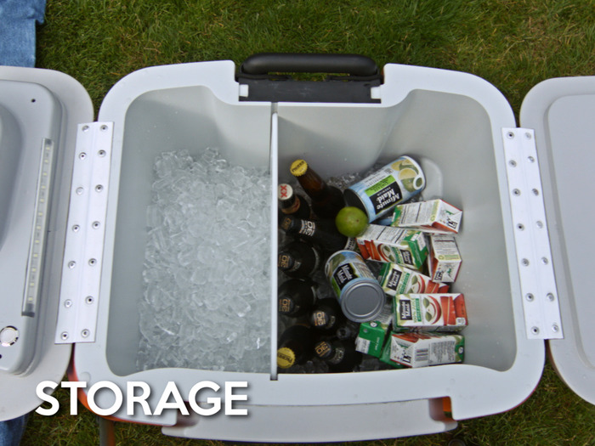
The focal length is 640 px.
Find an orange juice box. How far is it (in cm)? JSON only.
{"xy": [426, 348], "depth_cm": 80.3}
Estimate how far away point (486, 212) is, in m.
0.825
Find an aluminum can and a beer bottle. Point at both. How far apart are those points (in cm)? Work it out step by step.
Aluminum can: pixel (387, 188), depth ≈ 89.4 cm
Beer bottle: pixel (317, 234), depth ≈ 88.8 cm
Difference in the image plane ≈ 11.7 cm
Depth difference = 89.4 - 88.8 = 0.6 cm
Straight-line distance = √(difference in the image plane² + depth difference²) = √(11.7² + 0.6²) = 11.7 cm
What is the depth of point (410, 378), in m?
0.717
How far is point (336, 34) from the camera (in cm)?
111.7
